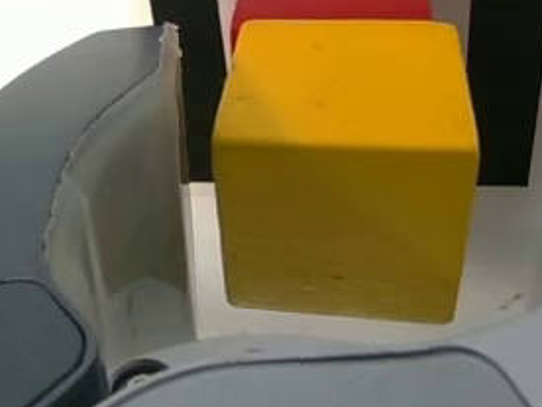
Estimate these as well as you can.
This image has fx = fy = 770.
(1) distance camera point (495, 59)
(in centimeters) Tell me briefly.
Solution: The range from the camera to point (495, 59) is 19.7 cm.
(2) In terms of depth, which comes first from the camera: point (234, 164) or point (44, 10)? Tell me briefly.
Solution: Of point (234, 164) and point (44, 10), the shallower in depth is point (234, 164).
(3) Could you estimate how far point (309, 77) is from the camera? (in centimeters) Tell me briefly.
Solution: Point (309, 77) is at a depth of 13.1 cm.
